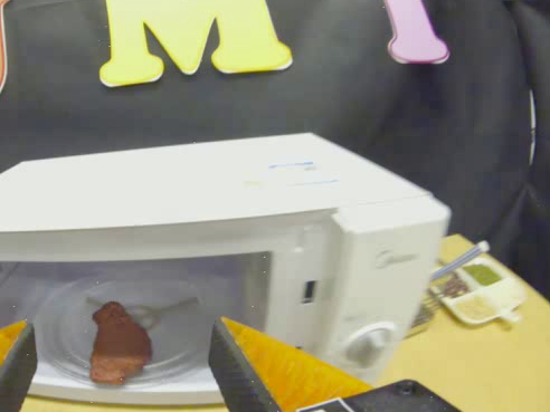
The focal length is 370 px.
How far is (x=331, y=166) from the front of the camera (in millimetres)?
329

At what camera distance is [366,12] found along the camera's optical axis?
0.65 metres

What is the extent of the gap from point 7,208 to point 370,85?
68.5cm

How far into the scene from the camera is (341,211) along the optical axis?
226 millimetres

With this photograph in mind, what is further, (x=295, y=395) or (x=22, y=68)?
(x=22, y=68)

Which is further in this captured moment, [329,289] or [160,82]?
[160,82]

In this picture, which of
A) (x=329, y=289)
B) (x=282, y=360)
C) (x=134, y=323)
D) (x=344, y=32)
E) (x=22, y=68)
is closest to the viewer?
(x=282, y=360)

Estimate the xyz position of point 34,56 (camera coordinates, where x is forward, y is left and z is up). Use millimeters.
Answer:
(495, 416, 326)

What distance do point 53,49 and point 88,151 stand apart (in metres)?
0.24

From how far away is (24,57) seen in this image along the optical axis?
1.597ft

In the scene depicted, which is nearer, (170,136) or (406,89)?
(170,136)

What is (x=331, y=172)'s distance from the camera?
0.31m

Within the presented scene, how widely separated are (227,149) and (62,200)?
223 mm

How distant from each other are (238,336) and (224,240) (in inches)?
3.41

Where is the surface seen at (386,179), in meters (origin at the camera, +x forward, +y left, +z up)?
(0.290, -0.096, 0.023)

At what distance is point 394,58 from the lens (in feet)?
2.24

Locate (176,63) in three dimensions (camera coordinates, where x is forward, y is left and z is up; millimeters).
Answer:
(598, 164, 301)

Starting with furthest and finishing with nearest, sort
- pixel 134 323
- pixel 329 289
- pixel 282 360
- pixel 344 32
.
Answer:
pixel 344 32
pixel 134 323
pixel 329 289
pixel 282 360

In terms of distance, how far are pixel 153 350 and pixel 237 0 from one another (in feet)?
2.24

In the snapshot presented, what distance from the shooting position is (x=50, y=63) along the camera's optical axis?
51.3cm

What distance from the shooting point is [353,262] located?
0.22 meters

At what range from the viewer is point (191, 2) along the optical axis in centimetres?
57.5

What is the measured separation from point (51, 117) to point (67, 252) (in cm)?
49.7
